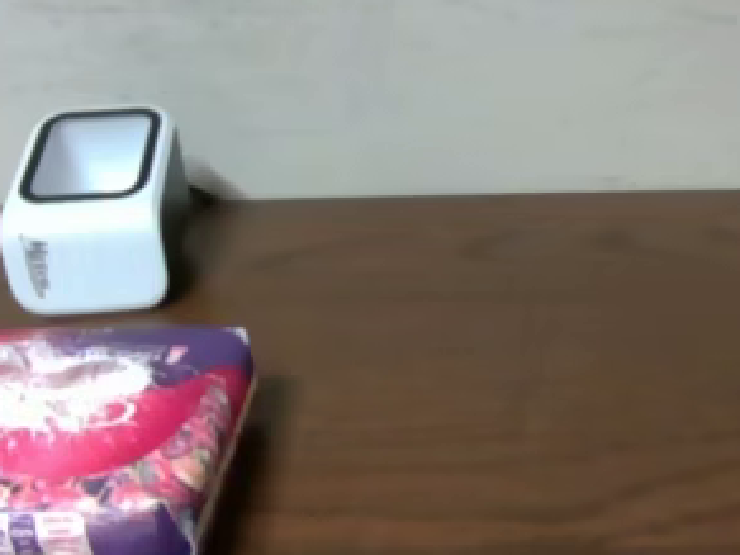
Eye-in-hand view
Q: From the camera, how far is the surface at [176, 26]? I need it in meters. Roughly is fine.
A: 0.58 meters
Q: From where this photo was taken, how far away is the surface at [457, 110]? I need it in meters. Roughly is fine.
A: 0.59 meters
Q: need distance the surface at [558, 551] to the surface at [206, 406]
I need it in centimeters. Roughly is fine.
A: 15 centimeters
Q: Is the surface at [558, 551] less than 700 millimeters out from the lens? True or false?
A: true
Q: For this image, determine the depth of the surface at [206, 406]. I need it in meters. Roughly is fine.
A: 0.33 meters
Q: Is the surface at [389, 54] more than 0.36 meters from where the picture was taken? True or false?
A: true
